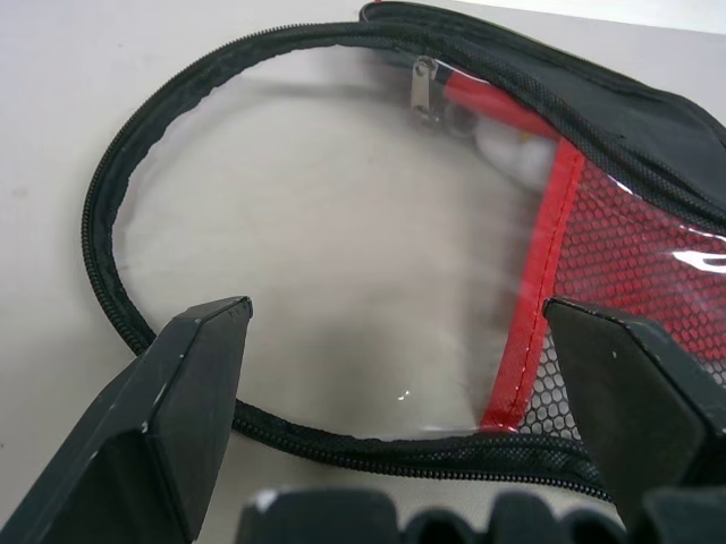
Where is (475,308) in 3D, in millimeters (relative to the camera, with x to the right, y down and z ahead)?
(43, 12, 167)

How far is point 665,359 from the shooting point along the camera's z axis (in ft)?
0.217

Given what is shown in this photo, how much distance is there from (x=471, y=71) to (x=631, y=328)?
0.136 meters

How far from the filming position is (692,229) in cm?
17.0

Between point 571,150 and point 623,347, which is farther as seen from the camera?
point 571,150

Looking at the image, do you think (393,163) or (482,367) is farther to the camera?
(393,163)

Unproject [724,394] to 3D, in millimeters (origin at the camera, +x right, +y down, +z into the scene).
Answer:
(50, 16, 61)

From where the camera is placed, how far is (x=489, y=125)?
0.198m

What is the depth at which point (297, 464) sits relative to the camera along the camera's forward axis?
0.393ft

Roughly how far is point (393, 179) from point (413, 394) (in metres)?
0.101

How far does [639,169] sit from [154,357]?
17.6 centimetres

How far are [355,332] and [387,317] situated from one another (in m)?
0.013

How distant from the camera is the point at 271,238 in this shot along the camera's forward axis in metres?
0.170

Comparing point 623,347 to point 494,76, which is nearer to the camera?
point 623,347

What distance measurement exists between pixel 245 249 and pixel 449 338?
0.079 metres

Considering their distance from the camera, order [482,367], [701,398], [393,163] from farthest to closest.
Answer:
[393,163] > [482,367] > [701,398]

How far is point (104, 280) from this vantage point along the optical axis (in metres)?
0.140

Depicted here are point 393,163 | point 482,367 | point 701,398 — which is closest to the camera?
point 701,398

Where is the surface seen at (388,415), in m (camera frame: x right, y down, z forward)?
(0.009, 0.042, 0.135)

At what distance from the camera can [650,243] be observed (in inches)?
6.63

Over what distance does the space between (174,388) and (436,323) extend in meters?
0.109

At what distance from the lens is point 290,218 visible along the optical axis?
17.8 cm

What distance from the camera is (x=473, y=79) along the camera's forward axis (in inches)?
6.97
